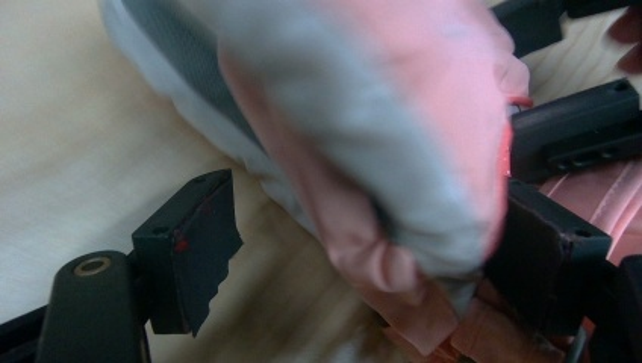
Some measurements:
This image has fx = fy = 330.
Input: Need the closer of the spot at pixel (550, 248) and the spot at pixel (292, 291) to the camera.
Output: the spot at pixel (550, 248)
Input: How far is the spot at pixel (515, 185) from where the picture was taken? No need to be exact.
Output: about 0.08 meters
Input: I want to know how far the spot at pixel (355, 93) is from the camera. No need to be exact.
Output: about 0.06 meters
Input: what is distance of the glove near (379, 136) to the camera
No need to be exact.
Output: about 0.07 meters
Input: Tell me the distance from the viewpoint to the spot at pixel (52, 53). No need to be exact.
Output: about 0.12 meters
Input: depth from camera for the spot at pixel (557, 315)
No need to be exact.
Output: about 0.07 meters
